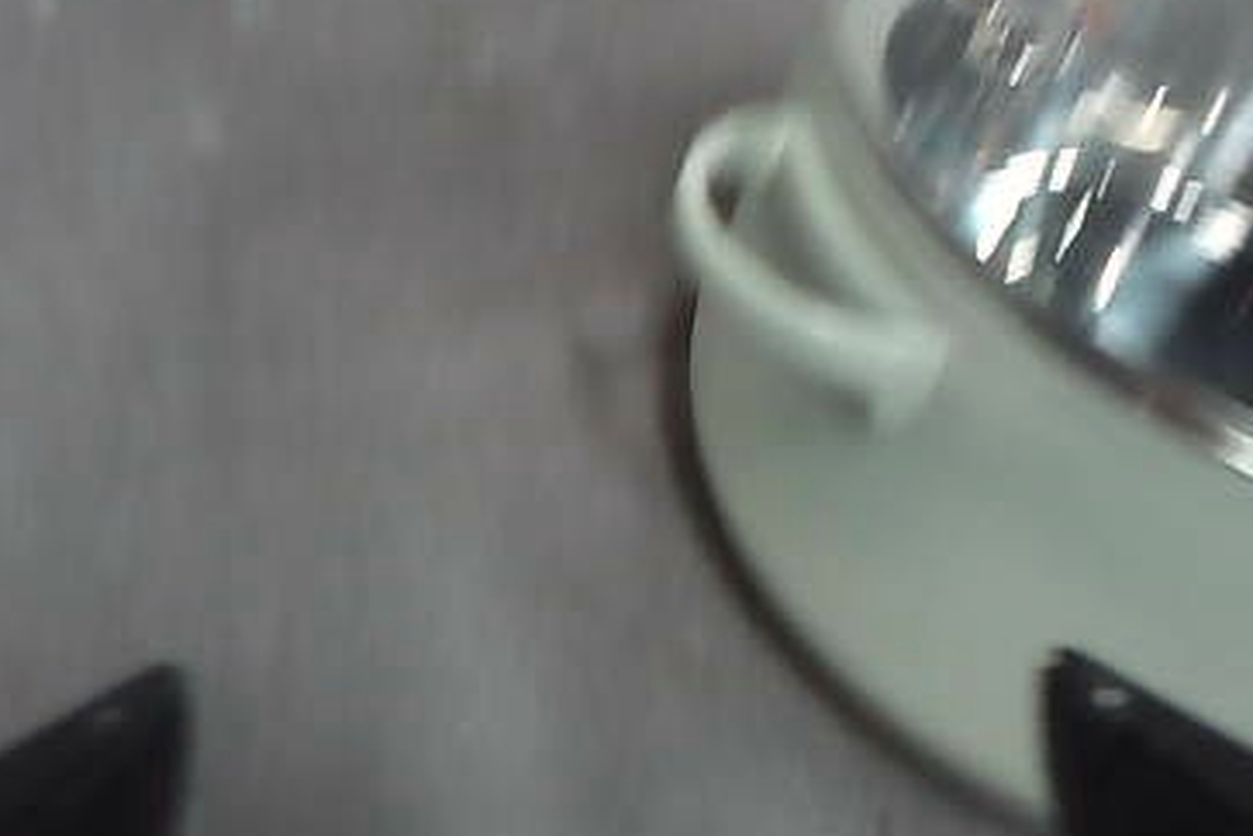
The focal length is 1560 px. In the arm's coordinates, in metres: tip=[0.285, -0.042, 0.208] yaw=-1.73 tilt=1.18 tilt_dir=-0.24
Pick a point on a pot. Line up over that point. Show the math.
Pot: pixel (937, 564)
Spot straight below the gripper: below the image
Gap right in the image ≈ 0.087 m
Gap up in the image ≈ 0.126 m
Image right, in the arm's axes = (cos(yaw), sin(yaw)) = (cos(-1.73), sin(-1.73)) = (-0.159, -0.987)
Image up, in the arm's axes = (-sin(yaw), cos(yaw)) = (0.987, -0.159)
Move = gap right × image right + gap up × image up = 0.087 × (-0.159, -0.987) + 0.126 × (0.987, -0.159) = (0.111, -0.106) m
Target = tip + move = (0.285, -0.042) + (0.111, -0.106) = (0.396, -0.148) m
Distance to move = √(0.111² + (-0.106)²) = 0.153 m
Lined up before moving (within 0.02 m)? 0.153 ≥ 0.02, so no
